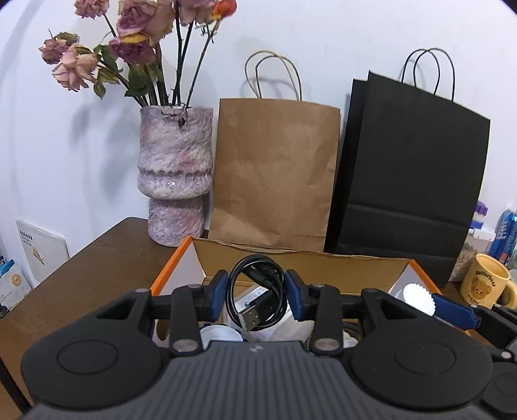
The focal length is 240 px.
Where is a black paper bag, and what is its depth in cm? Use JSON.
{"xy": [412, 166], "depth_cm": 30.3}
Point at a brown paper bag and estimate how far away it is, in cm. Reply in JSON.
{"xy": [277, 149], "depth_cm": 37.5}
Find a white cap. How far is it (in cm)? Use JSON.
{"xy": [417, 296], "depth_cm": 15.5}
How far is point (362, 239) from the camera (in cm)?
35.1
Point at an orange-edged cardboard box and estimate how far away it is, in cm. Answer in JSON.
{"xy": [196, 260], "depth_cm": 31.8}
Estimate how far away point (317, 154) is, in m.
0.368
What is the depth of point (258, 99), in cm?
36.4
